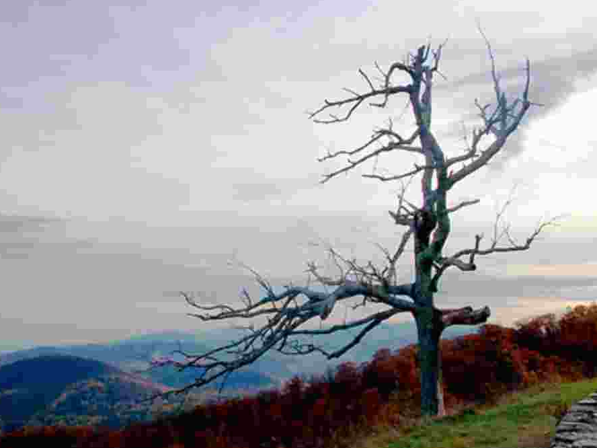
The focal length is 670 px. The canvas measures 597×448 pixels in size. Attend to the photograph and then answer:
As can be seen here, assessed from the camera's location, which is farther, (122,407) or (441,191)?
(441,191)

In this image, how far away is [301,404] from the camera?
14.3 meters

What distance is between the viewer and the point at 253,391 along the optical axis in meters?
16.2

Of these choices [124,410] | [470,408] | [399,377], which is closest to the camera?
[124,410]

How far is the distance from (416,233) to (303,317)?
11.1 feet

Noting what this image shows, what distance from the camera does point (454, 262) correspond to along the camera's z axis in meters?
13.9

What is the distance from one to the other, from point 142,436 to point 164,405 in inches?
69.4

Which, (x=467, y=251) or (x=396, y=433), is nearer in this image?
(x=396, y=433)

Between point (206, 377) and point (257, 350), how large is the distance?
1051 mm

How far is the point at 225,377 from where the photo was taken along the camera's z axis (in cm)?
1183

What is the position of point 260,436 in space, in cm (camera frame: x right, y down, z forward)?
(-73, 410, 1285)

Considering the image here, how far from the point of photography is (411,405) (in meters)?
15.0

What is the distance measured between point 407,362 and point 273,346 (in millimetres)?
5382

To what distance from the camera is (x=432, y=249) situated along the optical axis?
14.1m

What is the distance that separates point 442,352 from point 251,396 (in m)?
6.50

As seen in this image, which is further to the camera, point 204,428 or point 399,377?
point 399,377

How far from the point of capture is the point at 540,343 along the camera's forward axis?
794 inches

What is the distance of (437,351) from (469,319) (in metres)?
0.95

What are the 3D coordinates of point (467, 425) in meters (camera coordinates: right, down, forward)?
(3.01, 3.58, 11.78)

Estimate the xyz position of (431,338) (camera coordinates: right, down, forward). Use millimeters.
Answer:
(2790, 2394, 13923)

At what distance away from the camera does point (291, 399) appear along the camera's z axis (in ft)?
48.0

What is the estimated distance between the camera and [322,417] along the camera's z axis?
13.4 meters

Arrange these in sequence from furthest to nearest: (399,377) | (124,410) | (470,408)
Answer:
(399,377)
(470,408)
(124,410)
